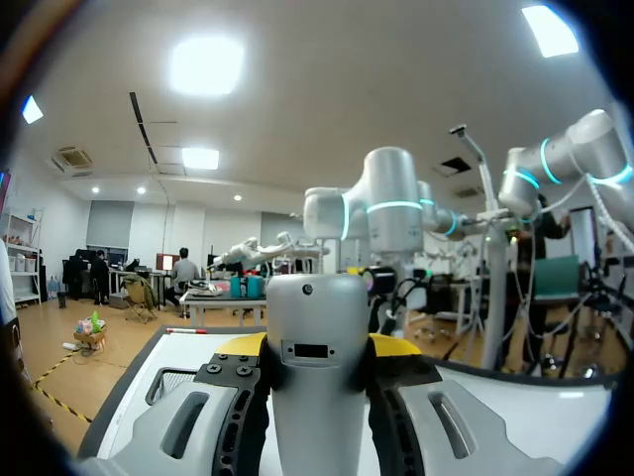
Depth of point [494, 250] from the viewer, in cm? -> approximately 76.0 centimeters
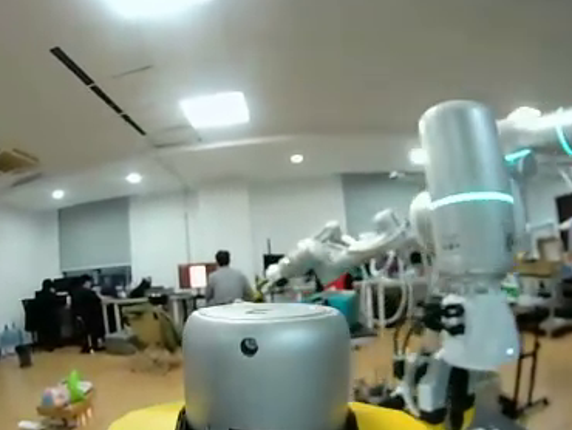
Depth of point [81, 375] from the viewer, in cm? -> approximately 278.0 centimeters
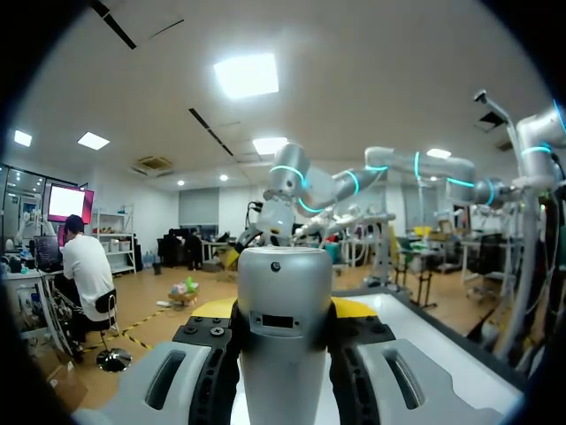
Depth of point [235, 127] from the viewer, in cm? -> approximately 254.4 centimeters
